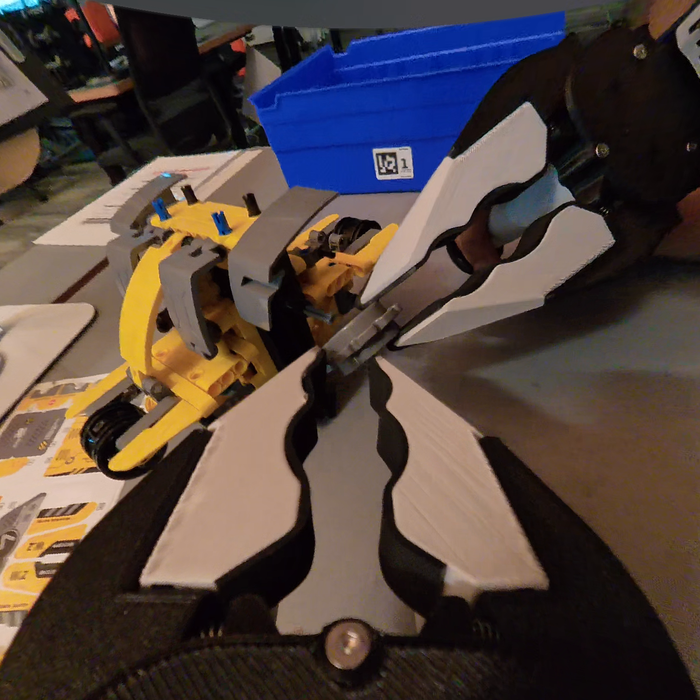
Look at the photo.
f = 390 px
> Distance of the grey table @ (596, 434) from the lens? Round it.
20 centimeters
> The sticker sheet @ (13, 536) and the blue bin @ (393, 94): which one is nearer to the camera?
the sticker sheet
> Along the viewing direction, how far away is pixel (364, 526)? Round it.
19 centimeters
